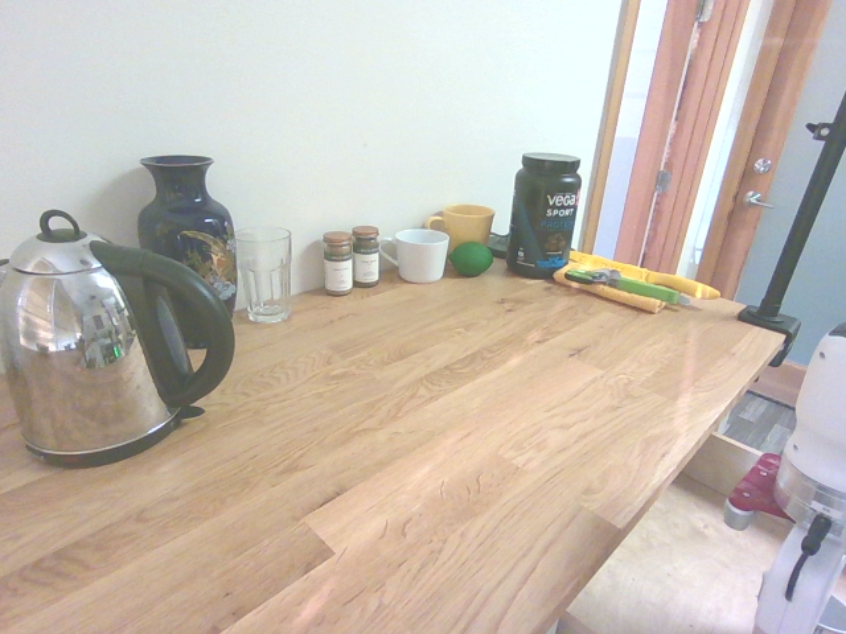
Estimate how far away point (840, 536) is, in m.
0.41
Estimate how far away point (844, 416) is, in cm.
38.7
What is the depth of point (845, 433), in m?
0.39
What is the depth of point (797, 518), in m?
0.43
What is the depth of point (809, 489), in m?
0.42
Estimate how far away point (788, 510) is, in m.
0.44
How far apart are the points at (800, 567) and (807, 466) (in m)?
0.08
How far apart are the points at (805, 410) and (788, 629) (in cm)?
17.2
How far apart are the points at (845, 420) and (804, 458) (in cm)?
5.4
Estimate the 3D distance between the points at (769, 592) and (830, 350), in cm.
19.8
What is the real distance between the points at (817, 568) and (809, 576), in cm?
1.0
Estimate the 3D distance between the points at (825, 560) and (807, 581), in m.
0.03
